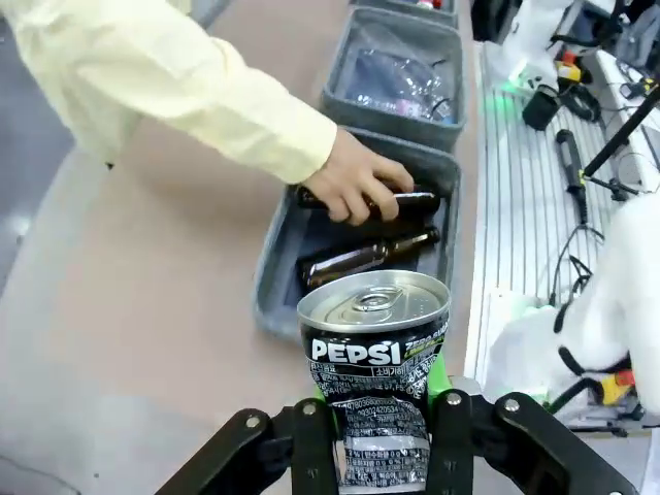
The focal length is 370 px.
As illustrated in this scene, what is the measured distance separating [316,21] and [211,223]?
1.802ft

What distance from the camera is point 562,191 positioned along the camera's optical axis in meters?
0.776

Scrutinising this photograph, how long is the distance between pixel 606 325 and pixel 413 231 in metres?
0.280

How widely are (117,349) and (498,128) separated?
919 mm

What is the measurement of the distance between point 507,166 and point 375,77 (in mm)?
372

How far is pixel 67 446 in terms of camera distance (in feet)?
1.290

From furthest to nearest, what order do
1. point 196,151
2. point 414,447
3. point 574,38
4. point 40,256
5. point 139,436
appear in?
point 40,256 → point 574,38 → point 196,151 → point 139,436 → point 414,447

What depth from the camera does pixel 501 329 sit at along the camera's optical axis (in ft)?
2.045

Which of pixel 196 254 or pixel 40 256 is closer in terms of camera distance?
pixel 196 254

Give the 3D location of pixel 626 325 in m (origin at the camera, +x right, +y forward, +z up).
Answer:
(0.320, 0.322, -0.065)

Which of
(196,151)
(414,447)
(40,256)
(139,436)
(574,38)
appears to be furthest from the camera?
(40,256)

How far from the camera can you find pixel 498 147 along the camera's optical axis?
2.623ft

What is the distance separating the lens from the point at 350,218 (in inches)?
16.98

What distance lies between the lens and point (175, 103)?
34.0 centimetres

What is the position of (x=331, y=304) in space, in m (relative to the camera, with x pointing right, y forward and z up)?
(-0.002, 0.119, -0.012)

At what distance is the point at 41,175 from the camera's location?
1.329 meters

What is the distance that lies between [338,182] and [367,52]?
41.9 cm

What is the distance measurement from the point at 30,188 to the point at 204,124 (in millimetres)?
1632

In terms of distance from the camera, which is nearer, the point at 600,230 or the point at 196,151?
the point at 196,151

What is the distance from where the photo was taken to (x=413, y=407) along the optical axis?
10.7 centimetres

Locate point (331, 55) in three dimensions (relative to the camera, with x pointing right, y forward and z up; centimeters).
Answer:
(-1.2, 66.8, 42.5)

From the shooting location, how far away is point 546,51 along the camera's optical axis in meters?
0.786

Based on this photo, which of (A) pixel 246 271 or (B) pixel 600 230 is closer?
(A) pixel 246 271
